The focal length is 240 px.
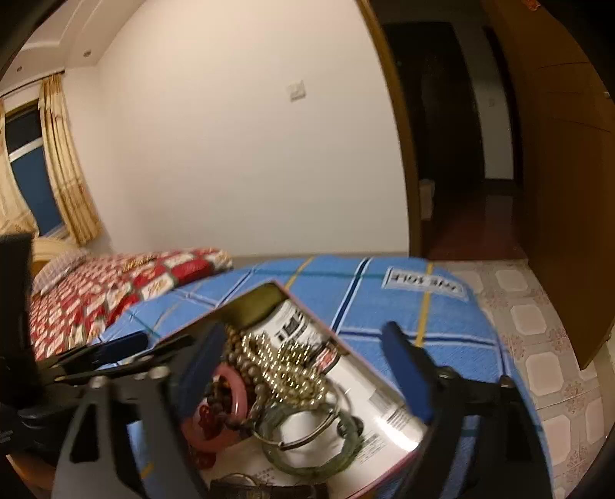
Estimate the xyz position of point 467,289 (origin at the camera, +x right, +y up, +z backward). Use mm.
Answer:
(185, -30, -213)

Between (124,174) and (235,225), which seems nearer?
(235,225)

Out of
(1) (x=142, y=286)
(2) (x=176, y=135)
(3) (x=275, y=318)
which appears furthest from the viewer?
(2) (x=176, y=135)

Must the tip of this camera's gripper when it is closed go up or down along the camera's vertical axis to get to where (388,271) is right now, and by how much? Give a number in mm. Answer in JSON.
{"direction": "up", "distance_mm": 26}

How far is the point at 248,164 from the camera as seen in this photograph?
4.110 feet

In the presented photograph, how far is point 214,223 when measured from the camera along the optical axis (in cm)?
158.8

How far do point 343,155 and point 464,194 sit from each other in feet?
6.113

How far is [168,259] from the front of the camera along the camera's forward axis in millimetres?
568

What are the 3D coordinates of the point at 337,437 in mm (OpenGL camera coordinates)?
(25, -117, -125)

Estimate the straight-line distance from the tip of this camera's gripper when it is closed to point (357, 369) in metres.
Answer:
0.064

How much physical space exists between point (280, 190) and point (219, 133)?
526 millimetres

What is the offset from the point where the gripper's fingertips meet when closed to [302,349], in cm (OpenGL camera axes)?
(0.1, -3.6, -5.7)

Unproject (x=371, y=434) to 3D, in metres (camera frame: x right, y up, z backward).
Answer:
(0.046, -0.113, -0.119)

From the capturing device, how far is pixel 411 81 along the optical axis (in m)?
1.678

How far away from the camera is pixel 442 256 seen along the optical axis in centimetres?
126.3

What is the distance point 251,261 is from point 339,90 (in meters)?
1.231

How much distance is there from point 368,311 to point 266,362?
0.104 m

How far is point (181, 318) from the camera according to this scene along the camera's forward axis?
284 mm

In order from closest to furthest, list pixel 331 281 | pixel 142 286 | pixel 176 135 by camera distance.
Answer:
pixel 331 281 < pixel 142 286 < pixel 176 135

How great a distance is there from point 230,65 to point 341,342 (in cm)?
145.0

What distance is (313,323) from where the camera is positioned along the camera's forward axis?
20.6cm

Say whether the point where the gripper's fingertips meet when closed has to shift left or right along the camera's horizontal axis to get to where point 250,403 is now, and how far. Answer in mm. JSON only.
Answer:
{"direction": "left", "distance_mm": 37}

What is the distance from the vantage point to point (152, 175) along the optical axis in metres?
1.543

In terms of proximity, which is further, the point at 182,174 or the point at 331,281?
the point at 182,174

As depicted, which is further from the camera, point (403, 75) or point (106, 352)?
point (403, 75)

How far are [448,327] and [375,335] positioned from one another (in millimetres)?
65

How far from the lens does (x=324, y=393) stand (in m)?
0.139
